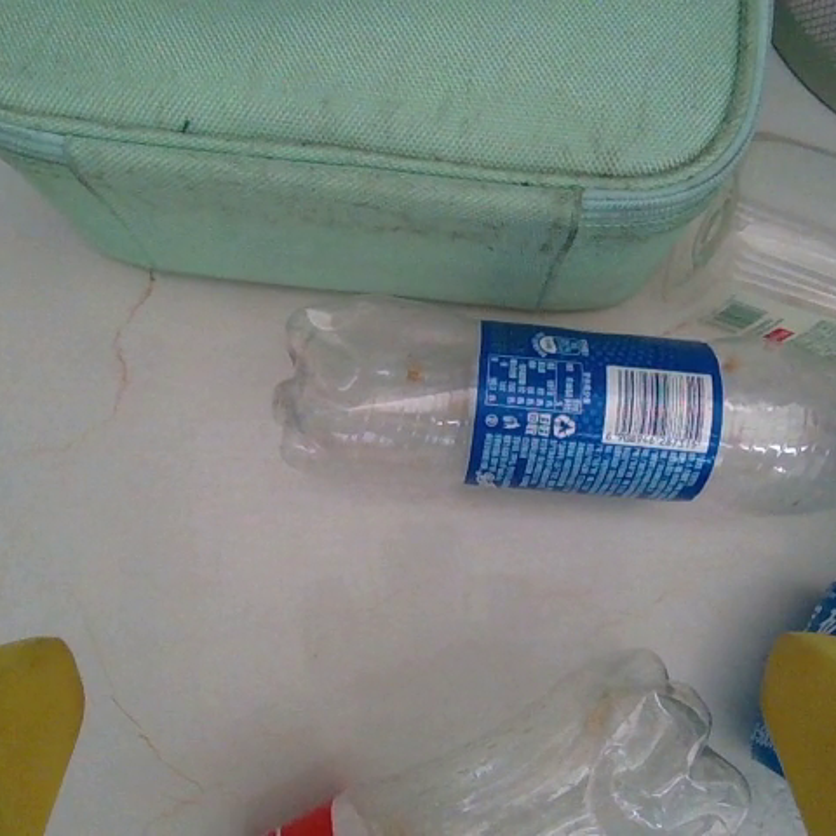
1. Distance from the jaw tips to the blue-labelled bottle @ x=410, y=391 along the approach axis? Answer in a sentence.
Only counting the approach direction, the blue-labelled bottle @ x=410, y=391 is forward of the fingertip plane by 12.7 cm.
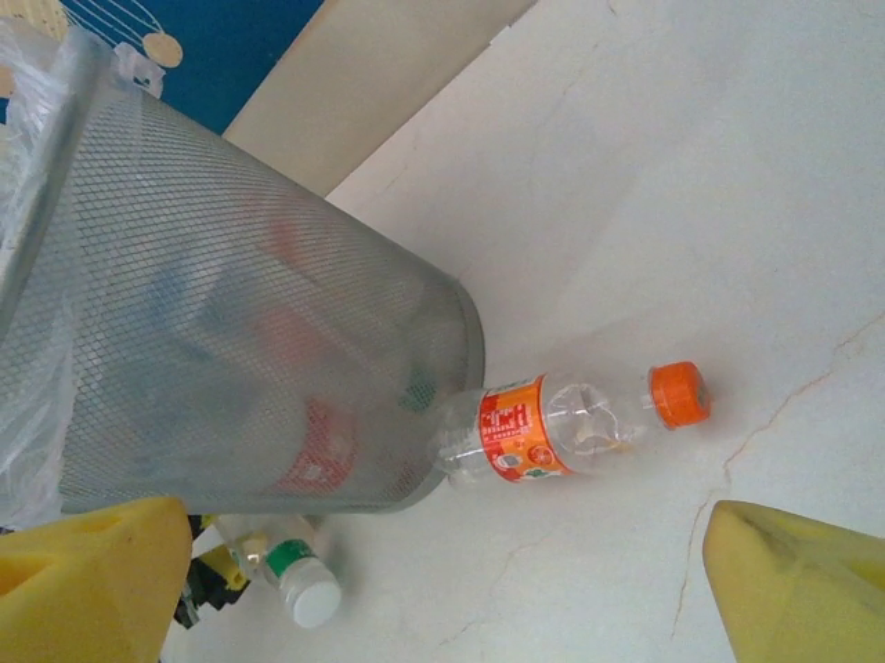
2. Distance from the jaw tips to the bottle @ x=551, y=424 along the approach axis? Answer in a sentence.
Only counting the approach direction, the bottle @ x=551, y=424 is forward of the fingertip plane by 15.8 cm.
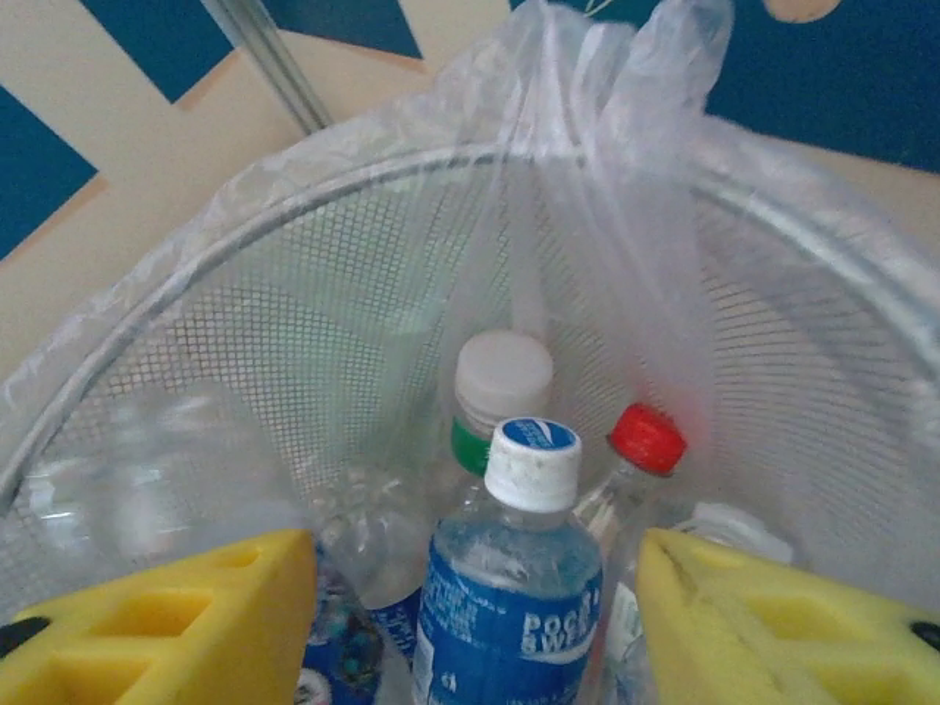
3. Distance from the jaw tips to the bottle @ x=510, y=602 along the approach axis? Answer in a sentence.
Only counting the approach direction, the bottle @ x=510, y=602 is forward of the fingertip plane by 5.8 cm.
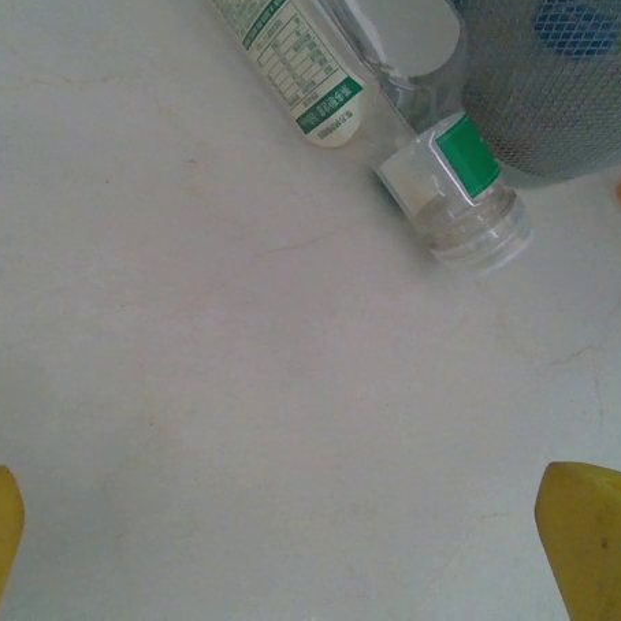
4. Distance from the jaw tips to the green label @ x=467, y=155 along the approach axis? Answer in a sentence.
Only counting the approach direction, the green label @ x=467, y=155 is forward of the fingertip plane by 13.4 cm.
